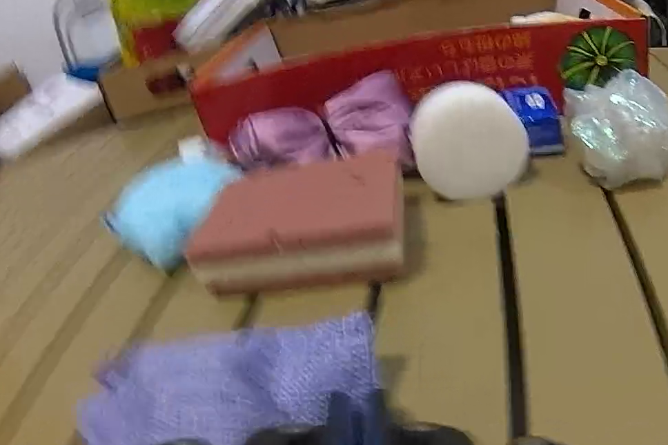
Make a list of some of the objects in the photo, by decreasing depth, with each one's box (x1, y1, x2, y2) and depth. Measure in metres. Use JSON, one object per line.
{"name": "purple bow", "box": [229, 71, 413, 168], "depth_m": 0.298}
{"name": "small blue box", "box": [500, 86, 564, 155], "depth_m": 0.286}
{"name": "light blue plastic bag", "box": [104, 157, 242, 270], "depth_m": 0.276}
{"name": "white round object", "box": [410, 81, 529, 199], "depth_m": 0.255}
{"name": "brown sponge block", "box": [186, 151, 403, 293], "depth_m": 0.223}

